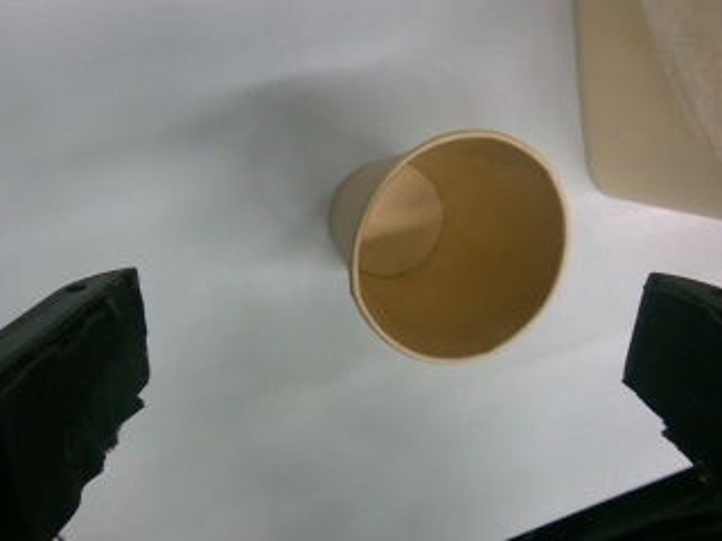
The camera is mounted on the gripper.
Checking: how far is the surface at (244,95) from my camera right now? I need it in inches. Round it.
8 inches
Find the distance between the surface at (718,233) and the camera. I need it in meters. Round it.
0.28 meters
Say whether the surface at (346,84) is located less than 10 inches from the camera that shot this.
Yes
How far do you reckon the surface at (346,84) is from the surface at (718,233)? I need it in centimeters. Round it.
23 centimeters
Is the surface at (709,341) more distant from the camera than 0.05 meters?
Yes
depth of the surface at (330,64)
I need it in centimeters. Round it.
21 centimeters
